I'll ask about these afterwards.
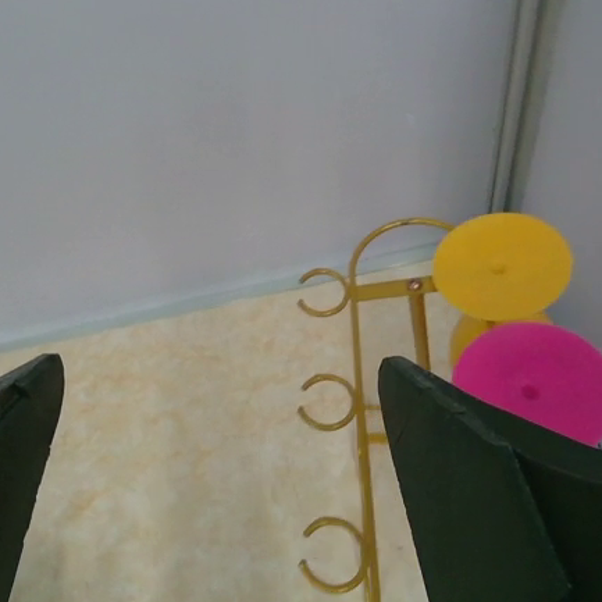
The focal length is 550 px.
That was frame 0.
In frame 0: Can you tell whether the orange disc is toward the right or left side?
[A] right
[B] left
A
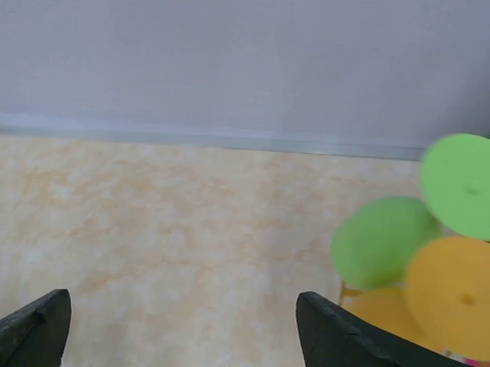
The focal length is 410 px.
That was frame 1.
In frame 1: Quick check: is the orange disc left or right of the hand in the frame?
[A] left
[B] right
B
